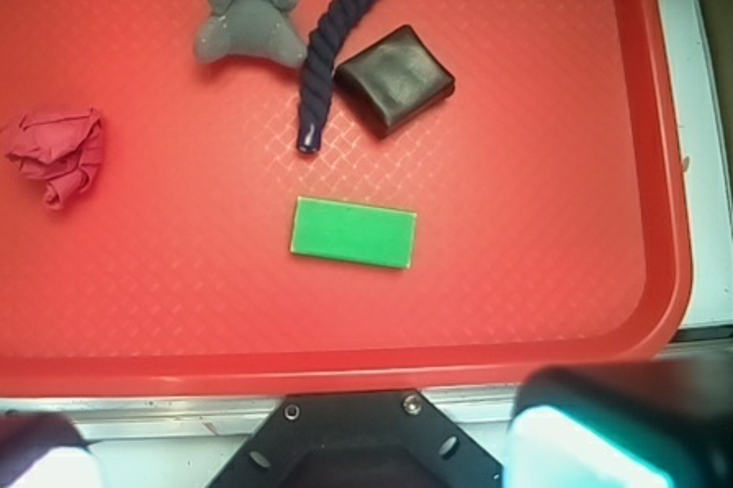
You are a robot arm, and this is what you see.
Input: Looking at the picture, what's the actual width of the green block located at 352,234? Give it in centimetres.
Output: I'd put it at 3.4 cm.
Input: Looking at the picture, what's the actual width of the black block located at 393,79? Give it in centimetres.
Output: I'd put it at 4.7 cm.
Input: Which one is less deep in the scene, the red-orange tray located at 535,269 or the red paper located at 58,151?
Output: The red paper, by the look of it.
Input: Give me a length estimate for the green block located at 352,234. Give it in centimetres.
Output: About 6.9 cm, I think.
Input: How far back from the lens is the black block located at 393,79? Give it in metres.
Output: Close to 0.305 m.
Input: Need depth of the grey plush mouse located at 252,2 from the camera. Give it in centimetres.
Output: It's about 29.8 cm away.
